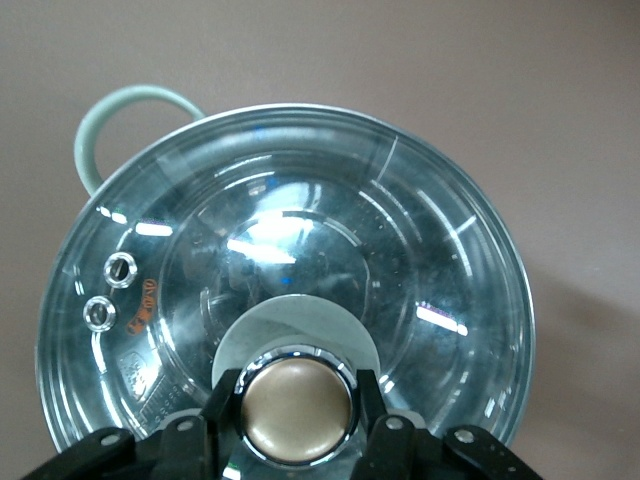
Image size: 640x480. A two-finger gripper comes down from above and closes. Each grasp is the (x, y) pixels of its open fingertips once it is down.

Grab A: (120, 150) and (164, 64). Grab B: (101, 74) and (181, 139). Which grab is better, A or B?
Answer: B

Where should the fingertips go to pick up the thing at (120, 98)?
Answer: [[80, 112], [156, 148]]

